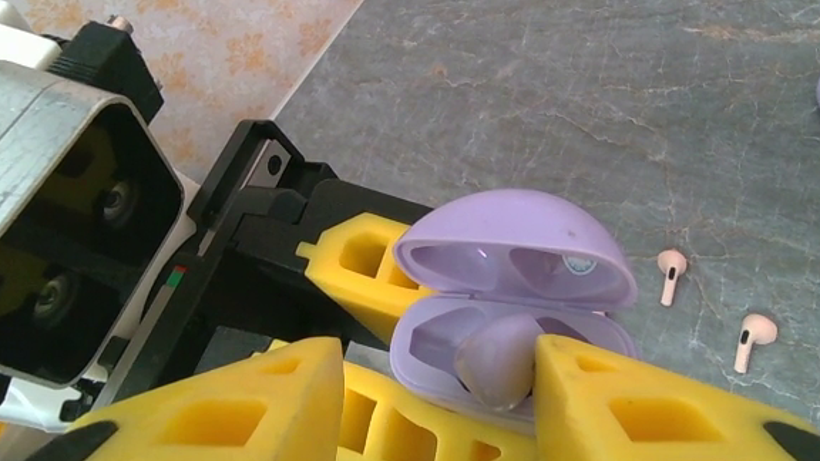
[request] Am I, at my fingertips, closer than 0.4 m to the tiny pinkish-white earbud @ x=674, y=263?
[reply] yes
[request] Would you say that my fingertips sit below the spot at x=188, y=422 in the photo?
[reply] No.
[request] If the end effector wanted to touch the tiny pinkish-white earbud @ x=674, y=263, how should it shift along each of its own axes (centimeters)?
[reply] You'd move 14.3 cm to the right, 13.2 cm down and 20.0 cm forward.
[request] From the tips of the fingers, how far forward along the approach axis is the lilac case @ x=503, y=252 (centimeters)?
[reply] Roughly 1.5 cm.
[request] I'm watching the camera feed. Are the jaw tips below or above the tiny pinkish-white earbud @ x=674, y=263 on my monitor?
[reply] In the photo, the jaw tips are below the tiny pinkish-white earbud @ x=674, y=263.
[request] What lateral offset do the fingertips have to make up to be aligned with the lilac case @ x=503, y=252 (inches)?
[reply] I'd say 0.5 in to the right.
